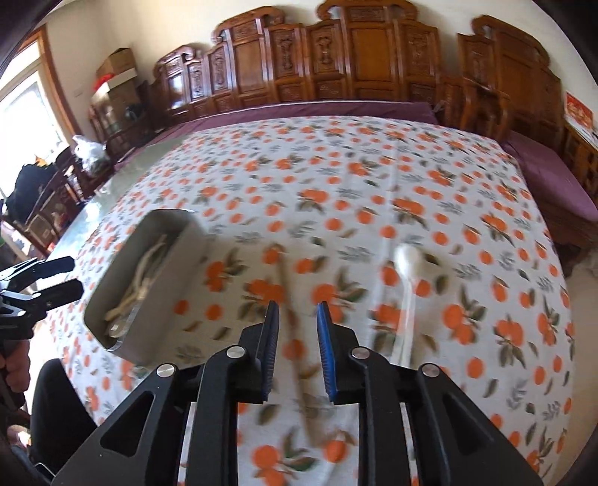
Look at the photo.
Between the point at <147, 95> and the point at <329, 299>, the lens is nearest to the point at <329, 299>.
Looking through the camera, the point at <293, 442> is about 145 millimeters away.
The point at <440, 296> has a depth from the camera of 202 millimeters.
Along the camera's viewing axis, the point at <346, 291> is 229 millimeters out.
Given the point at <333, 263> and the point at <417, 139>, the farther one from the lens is the point at <417, 139>.
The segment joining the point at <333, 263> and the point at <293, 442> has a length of 189 millimeters.
